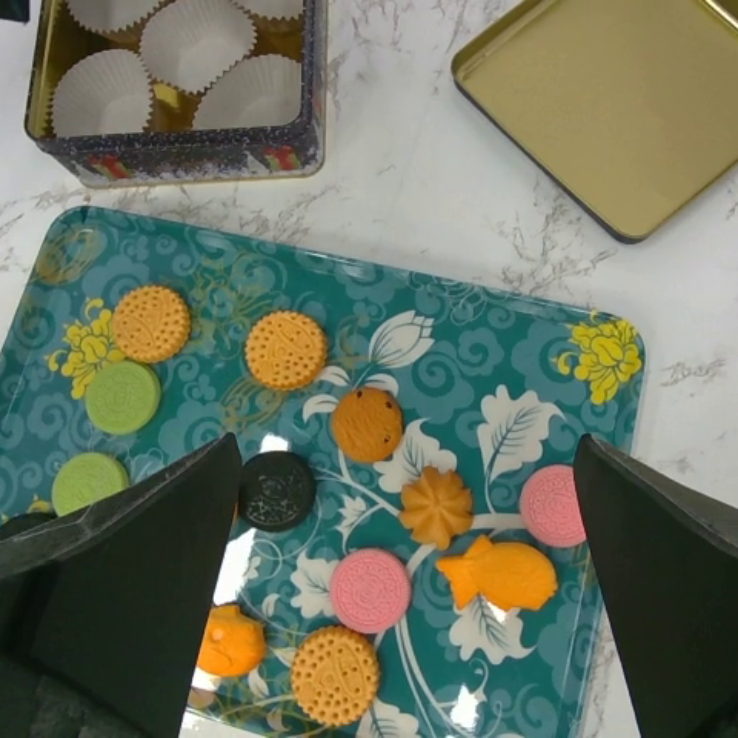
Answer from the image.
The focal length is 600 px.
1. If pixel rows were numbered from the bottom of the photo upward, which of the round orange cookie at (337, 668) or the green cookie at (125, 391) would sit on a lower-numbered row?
The round orange cookie
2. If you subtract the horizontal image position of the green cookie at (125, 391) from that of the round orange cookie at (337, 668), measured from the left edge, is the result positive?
Yes
